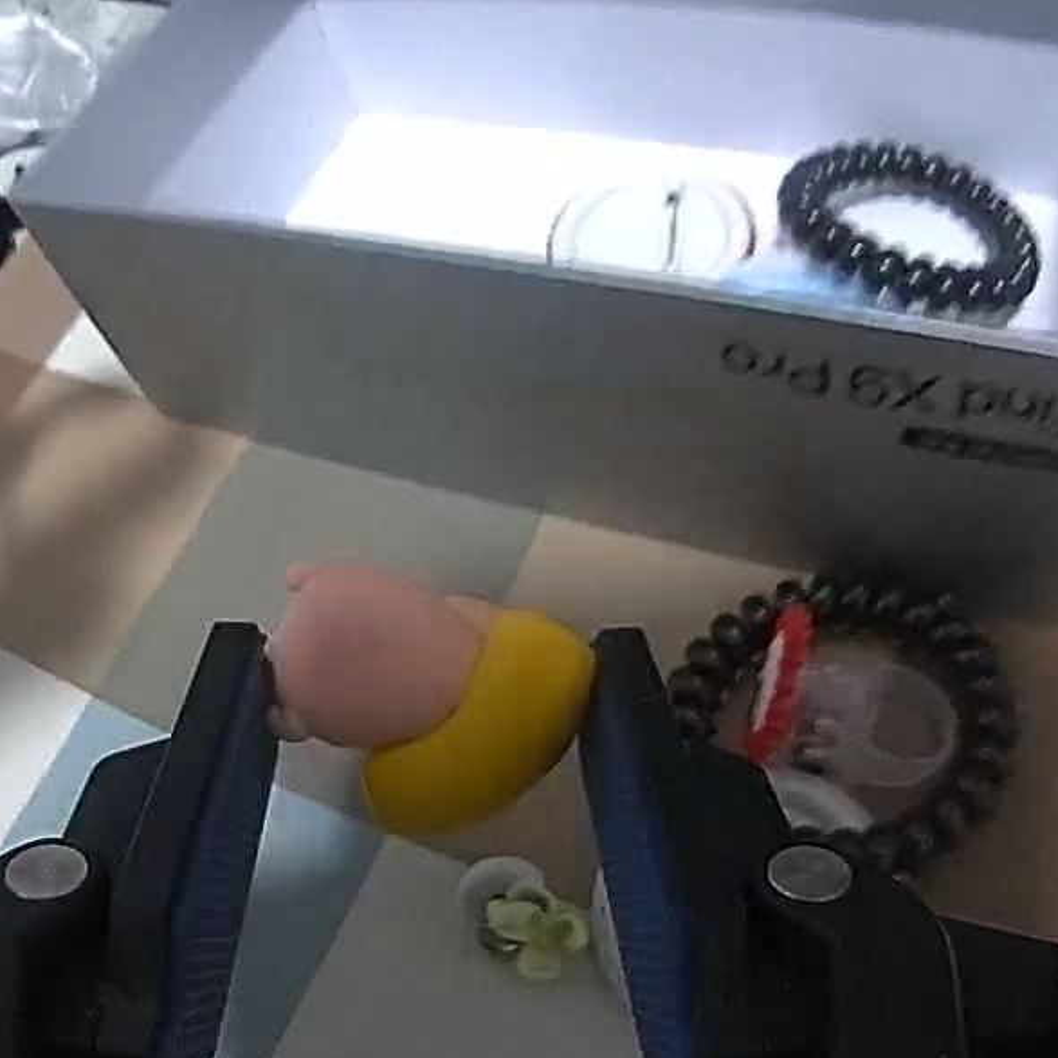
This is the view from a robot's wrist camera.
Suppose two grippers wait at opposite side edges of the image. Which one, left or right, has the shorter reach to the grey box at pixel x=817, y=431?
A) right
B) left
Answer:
A)
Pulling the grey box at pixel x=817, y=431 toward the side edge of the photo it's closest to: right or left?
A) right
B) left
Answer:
A)
